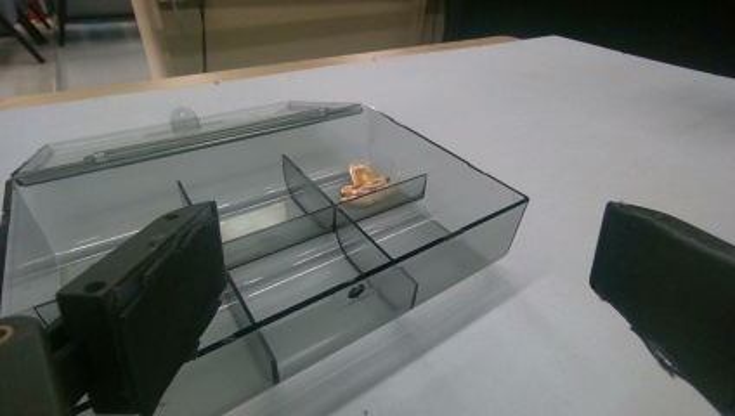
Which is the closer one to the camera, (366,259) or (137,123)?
(366,259)

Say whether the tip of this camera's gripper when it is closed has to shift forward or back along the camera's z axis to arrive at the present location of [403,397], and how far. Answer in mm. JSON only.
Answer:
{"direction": "forward", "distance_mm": 23}

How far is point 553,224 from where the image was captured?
0.733 ft

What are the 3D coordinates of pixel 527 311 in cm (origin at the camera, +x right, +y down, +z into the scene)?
(7.2, 4.7, 17.0)

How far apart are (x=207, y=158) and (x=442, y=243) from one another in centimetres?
13.3

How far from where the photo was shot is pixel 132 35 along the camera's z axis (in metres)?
2.356

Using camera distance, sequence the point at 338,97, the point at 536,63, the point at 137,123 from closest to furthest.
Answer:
the point at 137,123 → the point at 338,97 → the point at 536,63

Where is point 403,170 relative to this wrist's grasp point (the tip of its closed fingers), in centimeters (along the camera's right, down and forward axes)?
(1.2, -2.5, 11.9)

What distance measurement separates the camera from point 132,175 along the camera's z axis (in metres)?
0.181

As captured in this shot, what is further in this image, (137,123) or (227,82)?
(227,82)

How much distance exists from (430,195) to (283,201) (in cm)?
8.6

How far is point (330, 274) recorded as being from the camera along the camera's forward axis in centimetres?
17.7

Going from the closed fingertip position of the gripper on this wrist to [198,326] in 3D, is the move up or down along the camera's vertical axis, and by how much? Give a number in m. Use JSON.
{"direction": "down", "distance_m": 0.022}

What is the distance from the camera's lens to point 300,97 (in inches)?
14.50

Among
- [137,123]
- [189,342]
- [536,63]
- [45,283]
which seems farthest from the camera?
[536,63]

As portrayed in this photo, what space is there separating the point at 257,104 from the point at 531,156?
0.243m

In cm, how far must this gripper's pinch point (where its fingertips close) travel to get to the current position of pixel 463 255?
5.5

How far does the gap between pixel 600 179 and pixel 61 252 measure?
33.1cm

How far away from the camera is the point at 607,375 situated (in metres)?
0.146

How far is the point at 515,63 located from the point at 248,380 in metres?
0.533

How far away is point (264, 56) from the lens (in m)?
1.239

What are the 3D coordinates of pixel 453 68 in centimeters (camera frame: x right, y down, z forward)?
(10.9, -17.9, 48.0)

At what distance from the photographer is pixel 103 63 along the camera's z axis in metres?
1.873

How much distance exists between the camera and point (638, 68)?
1.767 ft

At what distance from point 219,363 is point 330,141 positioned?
0.160 metres

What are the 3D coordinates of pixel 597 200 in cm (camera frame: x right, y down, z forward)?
(15.2, -0.5, 24.8)

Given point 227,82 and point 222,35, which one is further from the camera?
point 222,35
